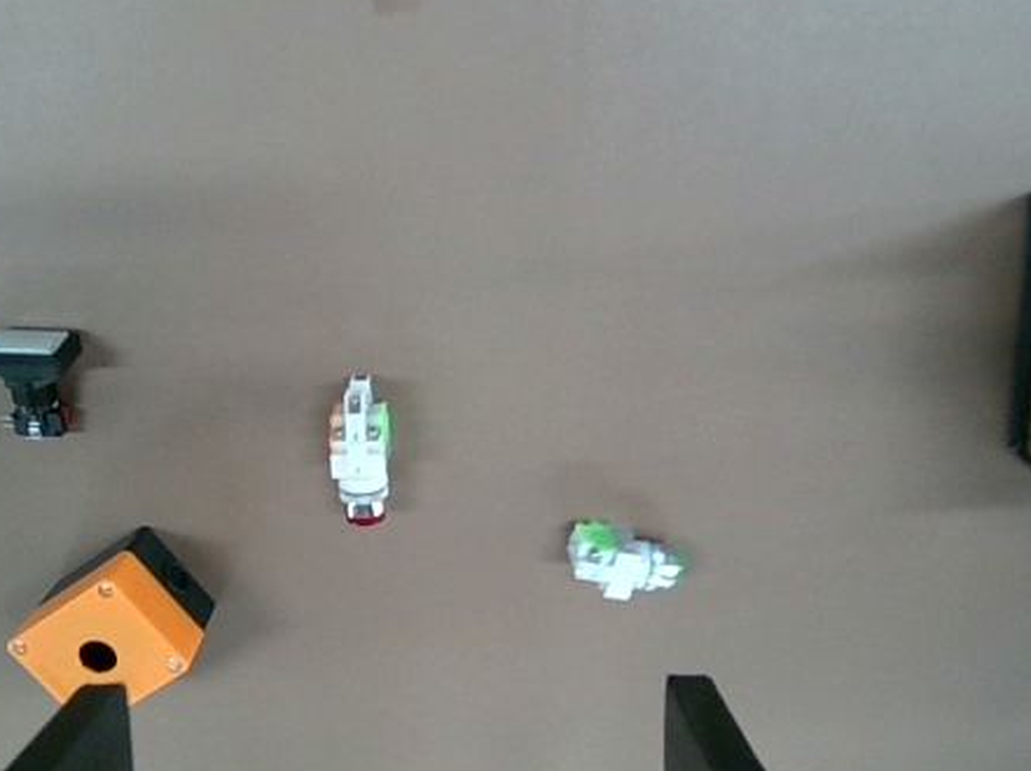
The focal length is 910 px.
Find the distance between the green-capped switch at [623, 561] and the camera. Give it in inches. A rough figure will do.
20 in
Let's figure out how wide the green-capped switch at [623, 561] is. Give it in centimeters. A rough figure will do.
4 cm
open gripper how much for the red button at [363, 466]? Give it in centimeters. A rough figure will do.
3 cm
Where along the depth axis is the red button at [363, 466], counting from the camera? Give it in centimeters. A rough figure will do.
49 cm
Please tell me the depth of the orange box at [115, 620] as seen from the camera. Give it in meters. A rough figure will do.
0.49 m
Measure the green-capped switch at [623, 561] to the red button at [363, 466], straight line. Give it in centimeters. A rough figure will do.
16 cm
